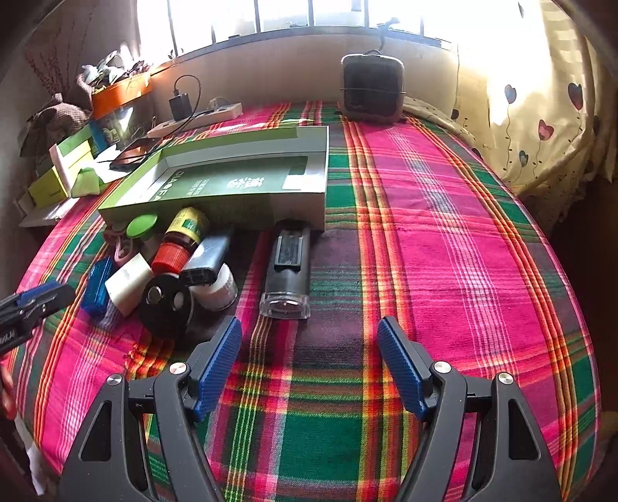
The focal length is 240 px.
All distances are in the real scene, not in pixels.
Now find how far the spot at 389,256 is from the spot at 261,211. 3.8 inches
Now find how far the spot at 287,275 is from the spot at 392,99. 14.9 inches
Now find how far the spot at 375,243 is from the spot at 488,234. 4.4 inches
Does the camera see the spot at 287,275 at a greater distance than the spot at 420,235? True or false? false
Looking at this photo, what's the depth of the spot at 488,234? 6.6 inches
